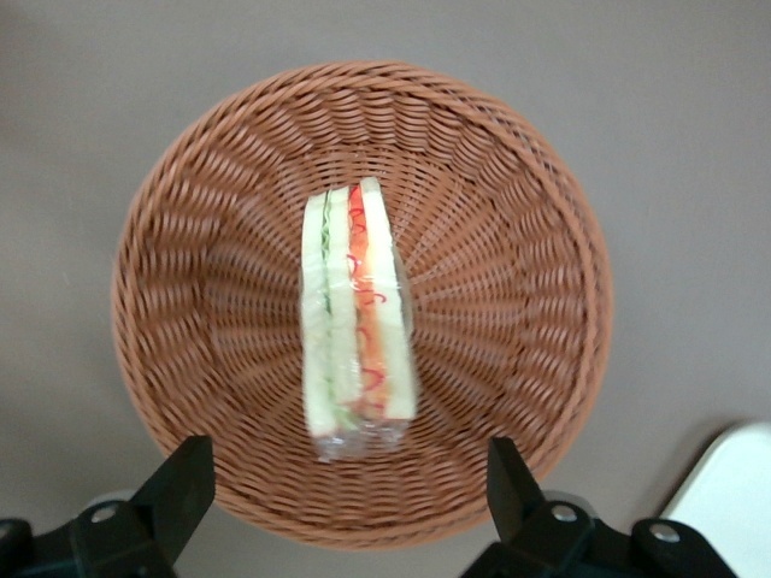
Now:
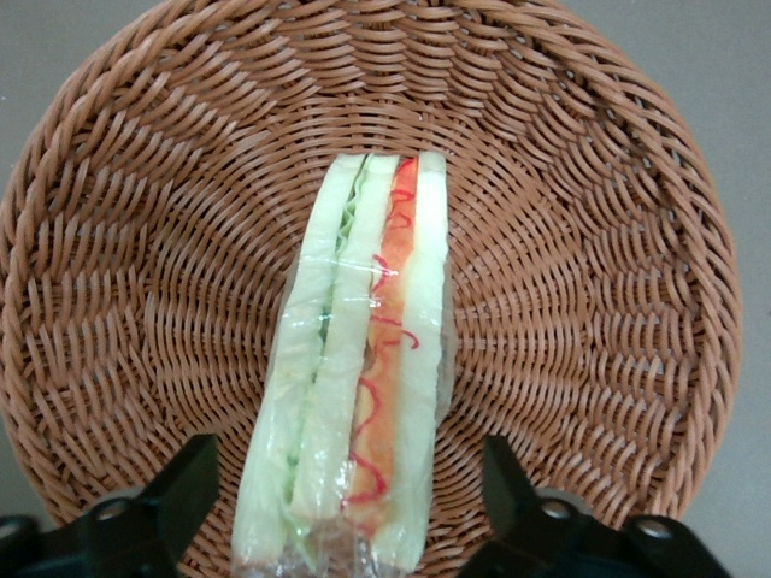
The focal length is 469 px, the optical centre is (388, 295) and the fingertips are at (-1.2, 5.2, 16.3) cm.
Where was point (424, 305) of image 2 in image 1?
[384, 275]
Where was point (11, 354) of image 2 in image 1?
[143, 386]
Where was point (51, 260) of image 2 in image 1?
[148, 320]
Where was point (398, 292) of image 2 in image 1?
[366, 272]
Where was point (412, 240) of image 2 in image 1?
[367, 238]
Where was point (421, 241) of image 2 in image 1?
[373, 238]
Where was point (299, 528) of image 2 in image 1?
[343, 410]
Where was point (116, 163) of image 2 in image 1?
[170, 245]
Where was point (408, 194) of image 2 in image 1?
[360, 210]
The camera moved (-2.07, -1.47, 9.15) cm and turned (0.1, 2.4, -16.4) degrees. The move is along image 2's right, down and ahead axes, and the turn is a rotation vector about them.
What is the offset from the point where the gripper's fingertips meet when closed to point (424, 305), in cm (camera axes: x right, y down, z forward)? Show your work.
Match in image 1: (384, 275)
Lens distortion: small
Corrected for the turn = (384, 275) rotated by (-0.1, -2.4, 16.4) degrees = (370, 273)
Disparity in x = 370 - 424 = -54 px
Pixels from centre = 370 - 388 = -18 px
Depth = (focal length · move right - pixels from centre · move ahead) / disparity = (469 · (-2.07) - (-18) · 9.15) / (-54) = (-970.83 - (-164.7)) / (-54) = -806.13 / (-54) = 14.9 cm
Right of the camera = (x - centre x) · depth / focal length = (424 - 388) · 14.9 / 469 = 1.1 cm
Down from the camera = (y - centre y) · depth / focal length = (305 - 295) · 14.9 / 469 = 0.3 cm
From the fingertips = (right, down, depth) - fingertips = (1.1, 0.3, 14.9) - (-1.2, 5.2, 16.3) = (2.3, -4.9, -1.4) cm
Would closing now pinch that exact spot? no
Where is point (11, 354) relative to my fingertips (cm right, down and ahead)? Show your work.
Match in image 1: (143, 386)
Lens distortion: small
Corrected for the turn = (143, 386) rotated by (-0.1, -2.4, 16.4) degrees = (101, 312)
Disparity in x = 101 - 11 = 90 px
Pixels from centre = 101 - 388 = -287 px
Depth = (focal length · move right - pixels from centre · move ahead) / disparity = (469 · (-2.07) - (-287) · 9.15) / 90 = (-970.83 - (-2626.05)) / 90 = 1655.22 / 90 = 18.4 cm
Right of the camera = (x - centre x) · depth / focal length = (11 - 388) · 18.4 / 469 = -14.8 cm
Down from the camera = (y - centre y) · depth / focal length = (354 - 295) · 18.4 / 469 = 2.3 cm
From the fingertips = (right, down, depth) - fingertips = (-14.8, 2.3, 18.4) - (-1.2, 5.2, 16.3) = (-13.6, -2.9, 2.1) cm
Would closing now pinch that exact spot? no
